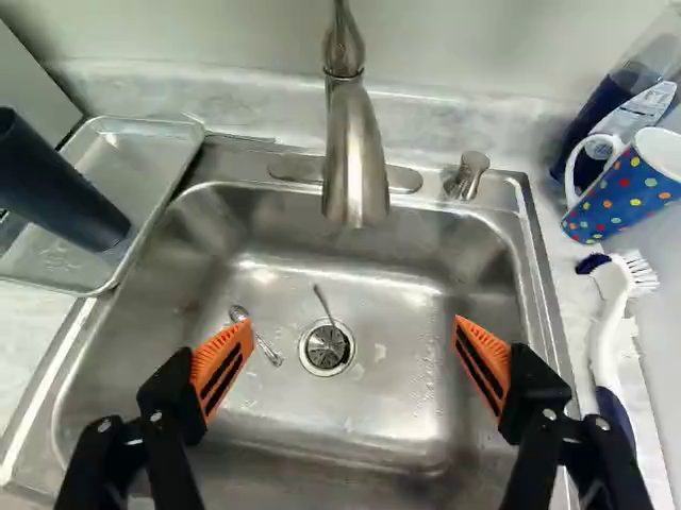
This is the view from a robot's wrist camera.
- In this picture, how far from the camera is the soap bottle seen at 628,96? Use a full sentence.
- The camera sees the soap bottle seen at 628,96 at a depth of 273 millimeters.
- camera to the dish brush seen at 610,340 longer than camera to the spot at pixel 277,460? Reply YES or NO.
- NO
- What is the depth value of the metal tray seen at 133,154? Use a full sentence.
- The metal tray seen at 133,154 appears at a camera distance of 443 millimeters.
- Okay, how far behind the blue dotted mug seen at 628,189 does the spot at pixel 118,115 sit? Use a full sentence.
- The spot at pixel 118,115 is farther from the camera than the blue dotted mug seen at 628,189 by 181 millimeters.
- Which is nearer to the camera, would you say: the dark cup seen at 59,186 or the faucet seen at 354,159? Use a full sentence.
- Between the faucet seen at 354,159 and the dark cup seen at 59,186, the nearer to the camera turns out to be the faucet.
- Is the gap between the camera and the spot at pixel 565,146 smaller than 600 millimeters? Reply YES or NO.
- YES
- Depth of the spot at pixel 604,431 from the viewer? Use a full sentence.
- Measured from the camera, the spot at pixel 604,431 is 94 millimeters away.
